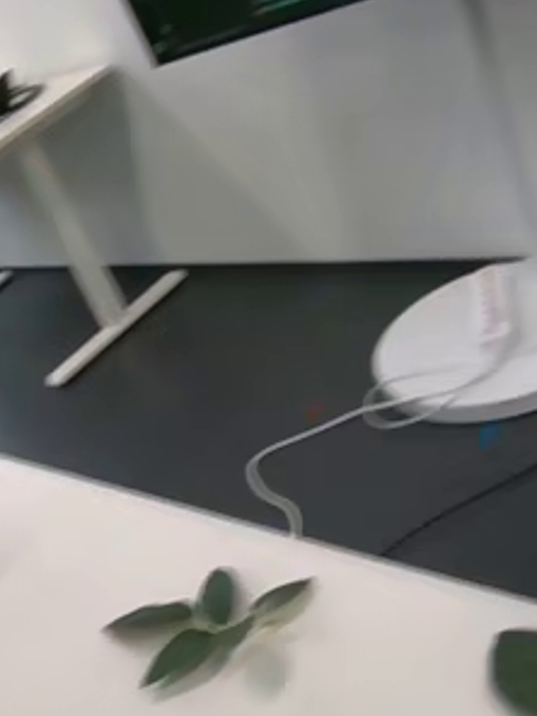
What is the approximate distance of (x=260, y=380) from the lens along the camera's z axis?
90.83 inches

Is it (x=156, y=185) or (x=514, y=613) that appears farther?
(x=156, y=185)

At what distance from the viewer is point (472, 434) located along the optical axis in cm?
187.3

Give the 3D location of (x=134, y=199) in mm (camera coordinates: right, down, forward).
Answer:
(-410, -476, 2914)

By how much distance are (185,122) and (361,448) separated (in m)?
1.09

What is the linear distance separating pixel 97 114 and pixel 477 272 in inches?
47.17

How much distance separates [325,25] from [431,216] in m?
0.50

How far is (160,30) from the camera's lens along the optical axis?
192.6cm

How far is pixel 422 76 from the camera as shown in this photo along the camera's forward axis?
2095mm

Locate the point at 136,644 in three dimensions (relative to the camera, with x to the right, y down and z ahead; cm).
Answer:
(-8.8, 19.3, 62.2)

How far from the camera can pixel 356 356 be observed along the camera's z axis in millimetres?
2240

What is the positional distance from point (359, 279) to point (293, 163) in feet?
1.13

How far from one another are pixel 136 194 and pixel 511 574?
1.76m

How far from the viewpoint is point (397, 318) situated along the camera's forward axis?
2312 millimetres

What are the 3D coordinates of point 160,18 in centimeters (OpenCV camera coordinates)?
(-21.4, -66.0, 191.0)

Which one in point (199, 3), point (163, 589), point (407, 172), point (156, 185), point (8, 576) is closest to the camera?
point (163, 589)

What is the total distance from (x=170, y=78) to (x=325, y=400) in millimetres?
966

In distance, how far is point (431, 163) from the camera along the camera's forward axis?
2.23m

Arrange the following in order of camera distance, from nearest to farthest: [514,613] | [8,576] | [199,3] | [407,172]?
[514,613] → [8,576] → [199,3] → [407,172]

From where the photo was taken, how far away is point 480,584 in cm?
156.1

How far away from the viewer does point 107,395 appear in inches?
99.84

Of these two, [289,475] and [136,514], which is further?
[289,475]
